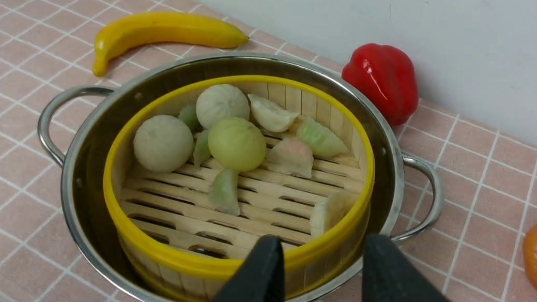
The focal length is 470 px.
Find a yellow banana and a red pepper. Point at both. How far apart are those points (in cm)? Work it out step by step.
Yellow banana: at (148, 27), depth ≈ 56.0 cm
Red pepper: at (380, 73), depth ≈ 49.9 cm
Offset across the image ≈ 27.5 cm
Depth offset = 56.0 - 49.9 = 6.1 cm
Distance = sqrt(offset across the image^2 + depth offset^2) = sqrt(27.5^2 + 6.1^2) = 28.2 cm
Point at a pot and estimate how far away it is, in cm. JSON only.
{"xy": [88, 220], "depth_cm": 36.2}
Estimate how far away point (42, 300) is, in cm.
37.5
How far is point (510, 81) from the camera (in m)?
0.521
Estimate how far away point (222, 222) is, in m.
0.399
